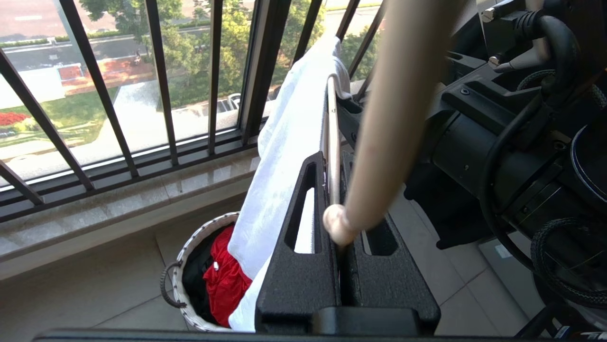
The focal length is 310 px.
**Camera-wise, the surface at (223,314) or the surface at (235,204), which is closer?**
The surface at (223,314)

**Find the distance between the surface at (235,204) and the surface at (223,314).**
0.425 meters

